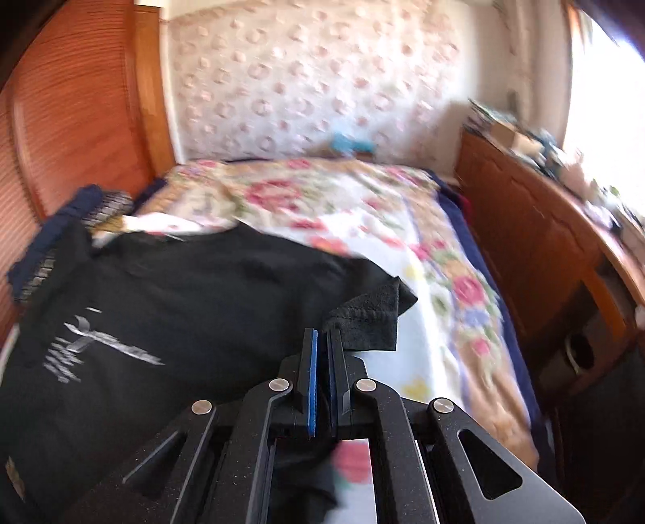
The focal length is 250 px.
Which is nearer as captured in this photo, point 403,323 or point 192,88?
point 403,323

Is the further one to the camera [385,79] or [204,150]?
[204,150]

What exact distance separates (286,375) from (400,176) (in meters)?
1.15

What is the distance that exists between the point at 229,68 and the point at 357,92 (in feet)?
3.22

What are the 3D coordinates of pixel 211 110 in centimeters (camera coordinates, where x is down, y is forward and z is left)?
(-132.2, 156.7, 87.8)

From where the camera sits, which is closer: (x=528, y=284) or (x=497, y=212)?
(x=528, y=284)

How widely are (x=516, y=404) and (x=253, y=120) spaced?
2.13 m

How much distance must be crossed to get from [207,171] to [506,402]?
4.651 feet

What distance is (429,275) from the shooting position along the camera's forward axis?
567 mm

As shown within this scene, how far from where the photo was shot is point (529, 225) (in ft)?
2.81

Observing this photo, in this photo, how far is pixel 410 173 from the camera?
109.6cm

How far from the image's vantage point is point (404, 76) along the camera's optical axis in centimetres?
126.4

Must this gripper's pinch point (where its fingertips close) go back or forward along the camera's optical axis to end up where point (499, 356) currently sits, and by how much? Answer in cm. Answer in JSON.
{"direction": "forward", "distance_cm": 25.3}

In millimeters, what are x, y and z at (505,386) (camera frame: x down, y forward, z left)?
(202, 333, -335)

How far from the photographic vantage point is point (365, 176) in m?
1.03

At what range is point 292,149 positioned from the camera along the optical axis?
1.78 metres

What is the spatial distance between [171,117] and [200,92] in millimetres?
357

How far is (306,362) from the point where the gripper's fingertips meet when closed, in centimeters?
4.3

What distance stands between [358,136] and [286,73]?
726 millimetres

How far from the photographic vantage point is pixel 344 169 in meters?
1.11

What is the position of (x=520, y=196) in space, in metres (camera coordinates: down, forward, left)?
(-0.386, 0.907, -0.986)

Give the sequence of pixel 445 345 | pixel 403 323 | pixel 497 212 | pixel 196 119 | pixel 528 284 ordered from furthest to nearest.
pixel 196 119 → pixel 497 212 → pixel 528 284 → pixel 445 345 → pixel 403 323

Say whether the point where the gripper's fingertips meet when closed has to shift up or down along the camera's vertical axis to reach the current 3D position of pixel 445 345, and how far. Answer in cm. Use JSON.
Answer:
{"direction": "down", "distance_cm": 9.4}

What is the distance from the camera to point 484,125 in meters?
1.16

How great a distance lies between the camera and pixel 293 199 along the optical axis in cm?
88.3

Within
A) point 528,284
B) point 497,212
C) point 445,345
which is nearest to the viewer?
point 445,345

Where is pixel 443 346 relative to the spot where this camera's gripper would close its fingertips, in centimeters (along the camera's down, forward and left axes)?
(9.5, 28.5, -22.5)
